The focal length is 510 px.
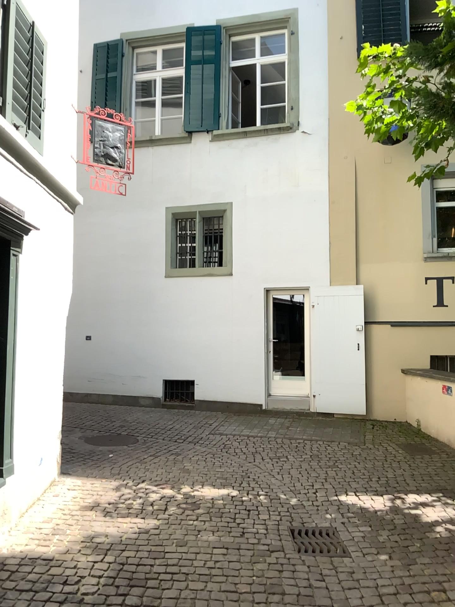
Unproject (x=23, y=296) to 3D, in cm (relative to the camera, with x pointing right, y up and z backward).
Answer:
(-171, 4, -422)

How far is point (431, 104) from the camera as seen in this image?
3969 millimetres

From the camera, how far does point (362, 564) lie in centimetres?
340

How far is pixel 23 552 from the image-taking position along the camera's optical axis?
11.0 feet

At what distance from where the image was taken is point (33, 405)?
14.2 ft

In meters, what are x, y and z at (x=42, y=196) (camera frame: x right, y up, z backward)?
(-1.63, 0.92, -4.44)

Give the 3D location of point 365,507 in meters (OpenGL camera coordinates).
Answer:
(1.20, -1.81, -4.45)

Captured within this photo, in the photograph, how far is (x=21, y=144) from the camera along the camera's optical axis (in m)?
4.02

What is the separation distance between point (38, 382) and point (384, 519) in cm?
315

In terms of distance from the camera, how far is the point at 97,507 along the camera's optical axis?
13.9ft

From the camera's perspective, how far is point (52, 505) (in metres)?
4.22

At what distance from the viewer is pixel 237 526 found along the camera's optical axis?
3994 millimetres

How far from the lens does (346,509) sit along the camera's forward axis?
4402mm

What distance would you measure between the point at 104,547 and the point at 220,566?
2.71ft
